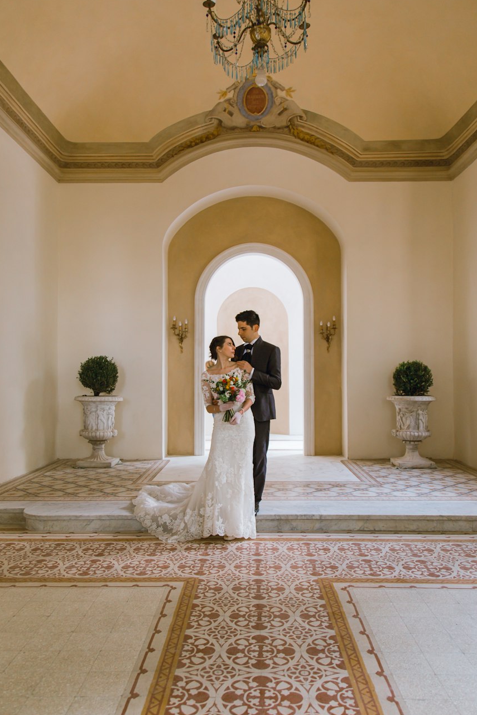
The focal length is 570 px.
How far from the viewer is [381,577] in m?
4.31

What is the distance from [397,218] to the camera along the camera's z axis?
29.7ft

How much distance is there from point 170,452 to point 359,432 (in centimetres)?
310

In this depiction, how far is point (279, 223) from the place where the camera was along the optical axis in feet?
31.6

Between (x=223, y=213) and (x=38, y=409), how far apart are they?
4388mm

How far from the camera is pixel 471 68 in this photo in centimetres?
754

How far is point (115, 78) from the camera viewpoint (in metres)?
8.31

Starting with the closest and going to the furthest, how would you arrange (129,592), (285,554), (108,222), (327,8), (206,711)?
(206,711) → (129,592) → (285,554) → (327,8) → (108,222)

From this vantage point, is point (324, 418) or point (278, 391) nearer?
point (324, 418)

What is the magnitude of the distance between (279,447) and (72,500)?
5.34 metres

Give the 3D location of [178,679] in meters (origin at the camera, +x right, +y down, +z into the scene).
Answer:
(-0.31, 1.66, 2.90)

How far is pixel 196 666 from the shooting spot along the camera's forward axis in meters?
3.03

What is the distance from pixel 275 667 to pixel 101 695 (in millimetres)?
902

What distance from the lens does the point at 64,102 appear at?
8326mm

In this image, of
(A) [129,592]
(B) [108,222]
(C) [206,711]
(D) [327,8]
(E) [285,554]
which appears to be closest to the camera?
(C) [206,711]

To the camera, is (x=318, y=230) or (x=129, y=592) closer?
(x=129, y=592)

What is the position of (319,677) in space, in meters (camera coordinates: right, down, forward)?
(0.42, 1.65, 2.89)

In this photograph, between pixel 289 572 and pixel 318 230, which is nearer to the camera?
pixel 289 572

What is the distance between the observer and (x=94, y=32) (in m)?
7.63

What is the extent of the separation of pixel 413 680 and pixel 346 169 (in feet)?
25.4

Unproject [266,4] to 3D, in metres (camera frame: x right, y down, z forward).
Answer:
(0.25, -3.13, 5.07)

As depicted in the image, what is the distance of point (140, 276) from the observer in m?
9.06

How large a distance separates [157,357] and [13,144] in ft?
11.8
